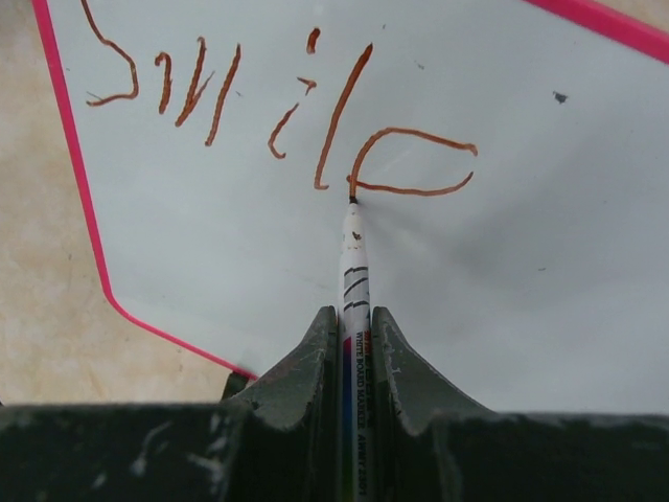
Measured from the camera, point <25, 100> is thirty-seven centimetres away.
Taking point <189, 305> as the reference, point <130, 342> is farther away by seven centimetres.
The distance between the lens and point <424, 33> is thirteen centimetres.
